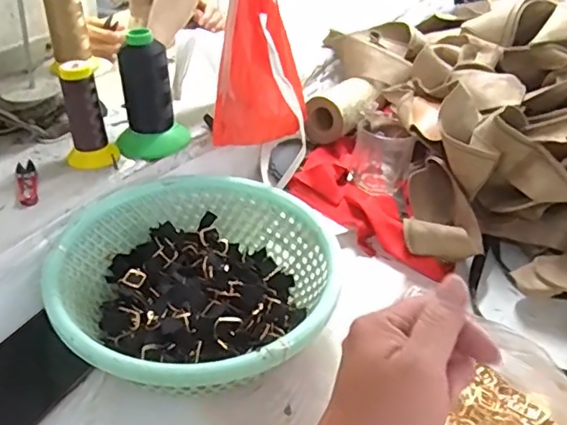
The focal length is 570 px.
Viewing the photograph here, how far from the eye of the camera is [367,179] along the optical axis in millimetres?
742

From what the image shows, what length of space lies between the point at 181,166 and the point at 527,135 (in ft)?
1.278

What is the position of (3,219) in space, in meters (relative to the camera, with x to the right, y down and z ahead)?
(-0.285, 0.007, 0.565)

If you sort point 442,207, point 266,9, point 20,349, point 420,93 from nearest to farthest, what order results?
point 20,349
point 266,9
point 442,207
point 420,93

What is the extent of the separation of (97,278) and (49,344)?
0.084 metres

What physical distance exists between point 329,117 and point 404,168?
129mm

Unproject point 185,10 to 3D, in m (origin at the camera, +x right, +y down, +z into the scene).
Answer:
(-0.172, -0.355, 0.989)

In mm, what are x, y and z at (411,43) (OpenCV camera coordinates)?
(189, -251, 852)

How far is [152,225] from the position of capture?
2.051 ft

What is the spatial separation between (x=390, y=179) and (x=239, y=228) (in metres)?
0.223

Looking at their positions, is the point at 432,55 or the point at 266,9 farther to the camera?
the point at 432,55

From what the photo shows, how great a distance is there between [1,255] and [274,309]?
262mm

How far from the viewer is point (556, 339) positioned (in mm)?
574

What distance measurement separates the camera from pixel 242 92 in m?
0.655

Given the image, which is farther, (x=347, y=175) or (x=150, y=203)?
(x=347, y=175)

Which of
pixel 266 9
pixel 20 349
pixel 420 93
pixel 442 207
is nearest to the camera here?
pixel 20 349

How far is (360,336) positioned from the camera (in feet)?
1.014

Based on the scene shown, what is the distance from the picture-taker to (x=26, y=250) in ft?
1.747

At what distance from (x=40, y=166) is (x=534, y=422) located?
572mm

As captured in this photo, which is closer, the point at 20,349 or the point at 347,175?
the point at 20,349

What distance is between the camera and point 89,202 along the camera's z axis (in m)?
0.584

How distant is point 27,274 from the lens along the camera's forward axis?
1.730 ft

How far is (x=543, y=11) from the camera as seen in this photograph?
0.741 m
